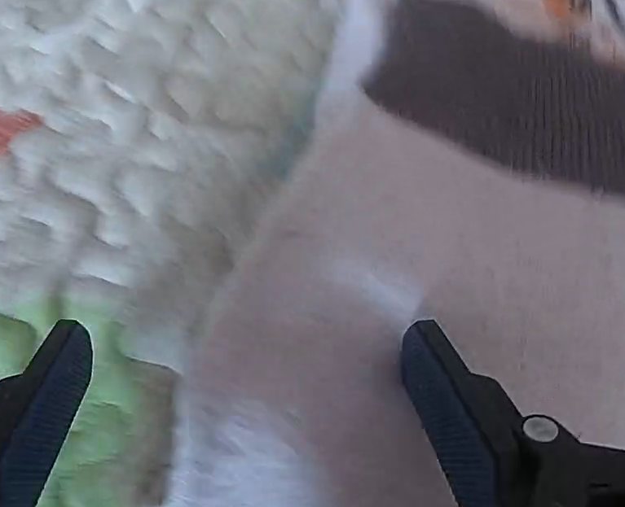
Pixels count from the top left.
- What's the 3D distance pixel column 543, row 364 to pixel column 10, row 35 in centimetres?
- It's about 24.8cm.
- Find the depth of pixel column 199, row 255. [centimetres]
- Around 15.1cm.
- Find the depth of pixel column 140, row 369. [centimetres]
- About 13.0cm.
- When you look at this picture and think about how far things are from the camera, which would you say is nearer, pixel column 543, row 364 or pixel column 10, row 35?
- Pixel column 543, row 364 sits closer.
- what depth is pixel column 561, row 411 at
[centimetres]
- Looks like 12.2cm.
- Which one is farther, camera-wise: pixel column 50, row 320 or pixel column 188, row 28?
- Pixel column 188, row 28 is further.
